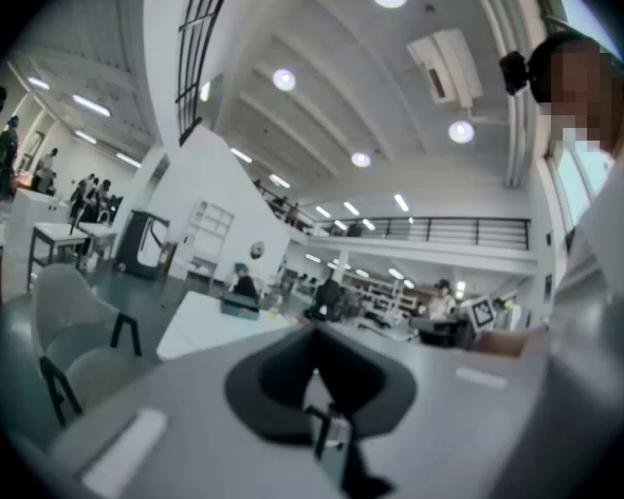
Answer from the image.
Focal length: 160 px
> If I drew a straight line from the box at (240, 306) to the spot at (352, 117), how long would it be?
~622 centimetres.
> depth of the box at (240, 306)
~96 centimetres.
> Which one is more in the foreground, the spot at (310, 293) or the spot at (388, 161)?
The spot at (388, 161).
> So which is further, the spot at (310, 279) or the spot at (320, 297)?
The spot at (310, 279).
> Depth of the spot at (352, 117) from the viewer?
~438 centimetres.
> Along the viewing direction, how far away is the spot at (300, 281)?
~838 centimetres.
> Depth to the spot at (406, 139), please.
~418 centimetres.
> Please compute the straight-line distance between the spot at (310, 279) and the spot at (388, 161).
~687 centimetres.
